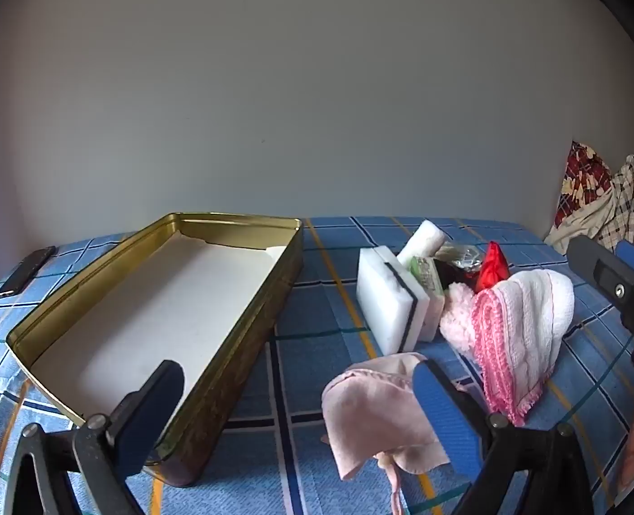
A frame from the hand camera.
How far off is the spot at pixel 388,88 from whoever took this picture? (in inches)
Around 15.3 inches

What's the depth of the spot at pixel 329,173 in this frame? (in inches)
Around 17.4 inches

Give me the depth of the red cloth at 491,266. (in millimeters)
Around 202 millimeters

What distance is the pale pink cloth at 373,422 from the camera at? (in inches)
Around 4.8 inches

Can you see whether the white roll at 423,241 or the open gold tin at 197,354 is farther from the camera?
The white roll

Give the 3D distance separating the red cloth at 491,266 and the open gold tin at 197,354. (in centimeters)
Around 24.9 centimeters

